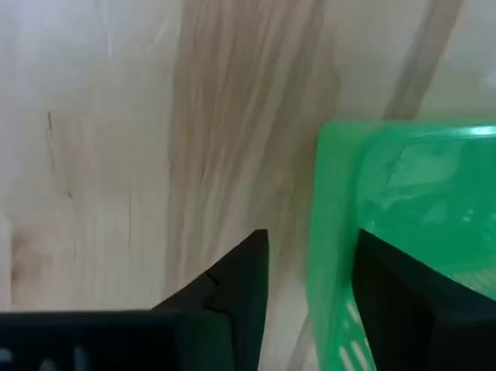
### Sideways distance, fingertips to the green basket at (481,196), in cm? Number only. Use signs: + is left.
-9.6

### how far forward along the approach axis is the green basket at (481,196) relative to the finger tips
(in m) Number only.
0.067

